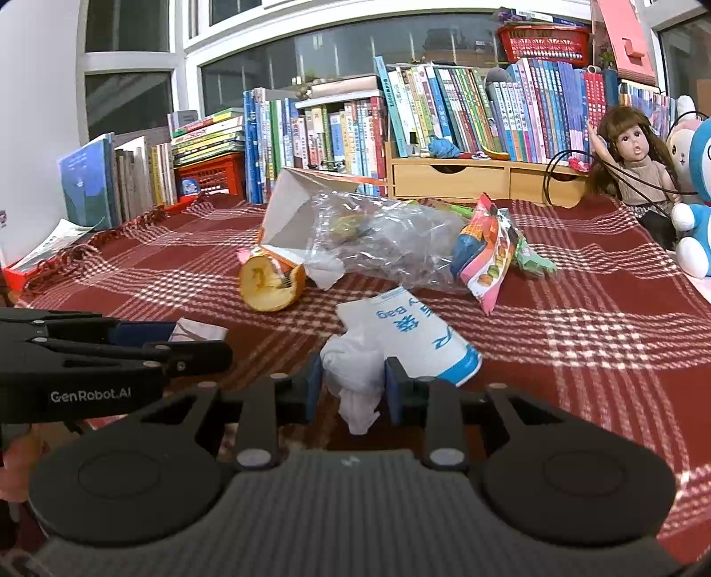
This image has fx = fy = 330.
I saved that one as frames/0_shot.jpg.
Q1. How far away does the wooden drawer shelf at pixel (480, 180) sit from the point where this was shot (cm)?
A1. About 60.6 cm.

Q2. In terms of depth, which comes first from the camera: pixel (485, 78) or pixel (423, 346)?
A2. Pixel (423, 346).

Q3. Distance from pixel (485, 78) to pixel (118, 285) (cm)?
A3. About 75.2 cm.

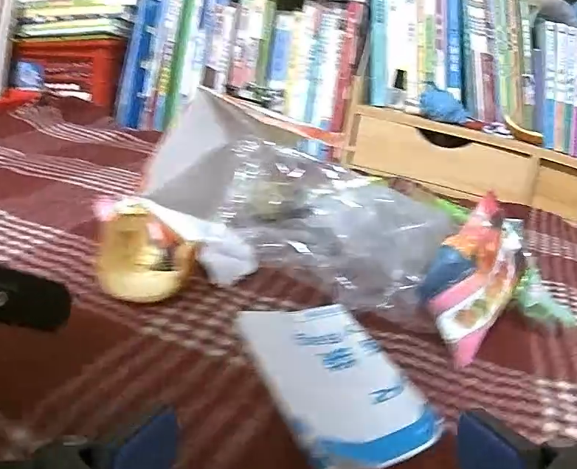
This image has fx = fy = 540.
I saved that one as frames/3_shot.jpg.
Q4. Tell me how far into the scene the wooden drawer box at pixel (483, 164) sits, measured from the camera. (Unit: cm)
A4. About 66.7 cm.

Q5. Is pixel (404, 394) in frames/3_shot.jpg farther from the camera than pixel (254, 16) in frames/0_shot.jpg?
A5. No.

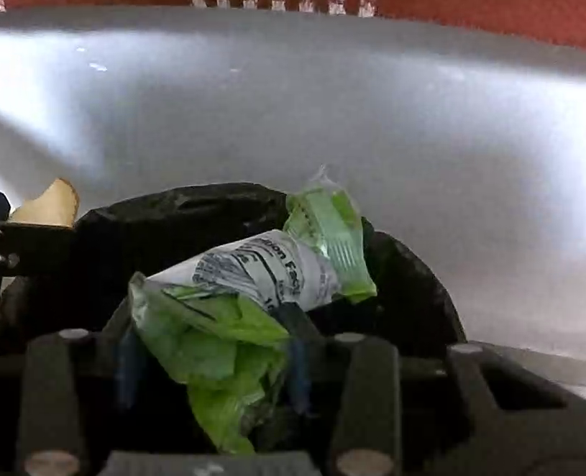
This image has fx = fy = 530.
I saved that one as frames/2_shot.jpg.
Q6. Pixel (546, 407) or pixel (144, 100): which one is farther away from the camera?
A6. Pixel (144, 100).

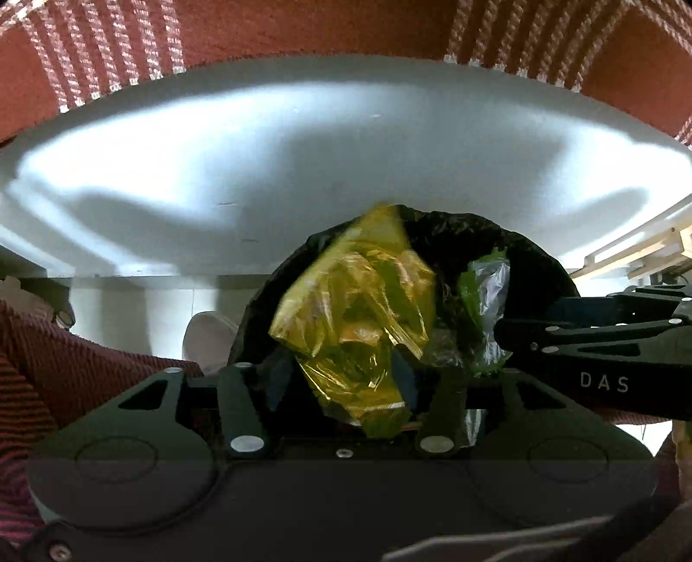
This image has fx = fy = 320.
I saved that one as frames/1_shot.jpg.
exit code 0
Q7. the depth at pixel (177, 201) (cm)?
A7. About 32.6 cm.

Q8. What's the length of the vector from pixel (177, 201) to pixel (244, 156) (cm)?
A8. About 11.8 cm.

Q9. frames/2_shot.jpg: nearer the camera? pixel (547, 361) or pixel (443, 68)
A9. Pixel (443, 68).

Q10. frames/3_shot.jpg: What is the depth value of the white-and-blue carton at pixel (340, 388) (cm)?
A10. About 23.7 cm.

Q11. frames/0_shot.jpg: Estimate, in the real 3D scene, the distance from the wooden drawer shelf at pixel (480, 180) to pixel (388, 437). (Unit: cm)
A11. About 58.7 cm.

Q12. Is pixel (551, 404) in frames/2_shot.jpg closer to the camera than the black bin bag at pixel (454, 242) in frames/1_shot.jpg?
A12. Yes.

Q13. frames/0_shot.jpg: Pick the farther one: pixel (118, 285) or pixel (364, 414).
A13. Pixel (118, 285).

